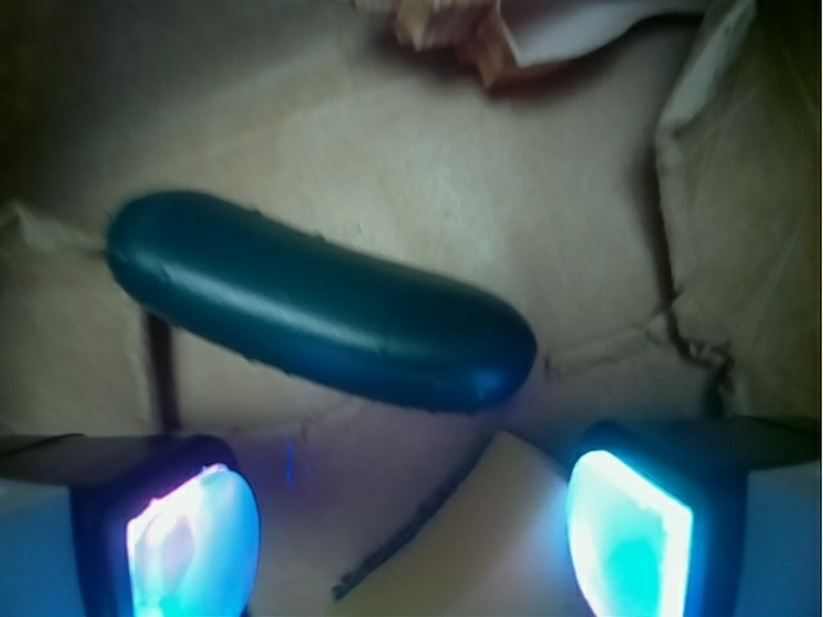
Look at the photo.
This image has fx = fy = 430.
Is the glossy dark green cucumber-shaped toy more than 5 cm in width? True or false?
false
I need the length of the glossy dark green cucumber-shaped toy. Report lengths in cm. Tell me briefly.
At full length, the glossy dark green cucumber-shaped toy measures close to 6.8 cm.
